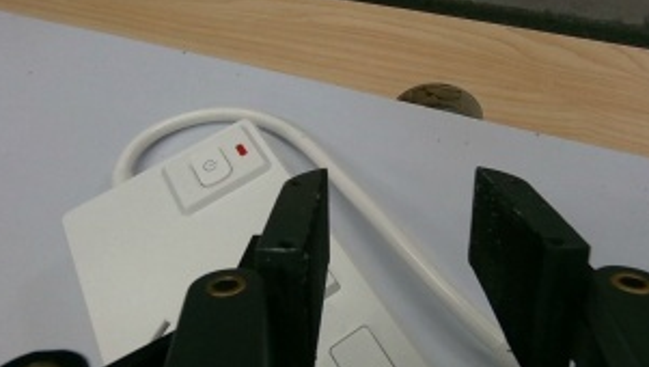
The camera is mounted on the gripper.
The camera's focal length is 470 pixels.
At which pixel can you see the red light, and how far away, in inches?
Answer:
242,150, 7.6 in
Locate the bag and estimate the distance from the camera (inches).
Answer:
I don't see the bag anywhere in the frame.
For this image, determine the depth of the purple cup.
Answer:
There isn't a purple cup in this view.
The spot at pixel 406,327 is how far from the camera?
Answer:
Somewhere near 6.6 in.
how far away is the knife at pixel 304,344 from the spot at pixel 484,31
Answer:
This image doesn't seem to have a knife in it.
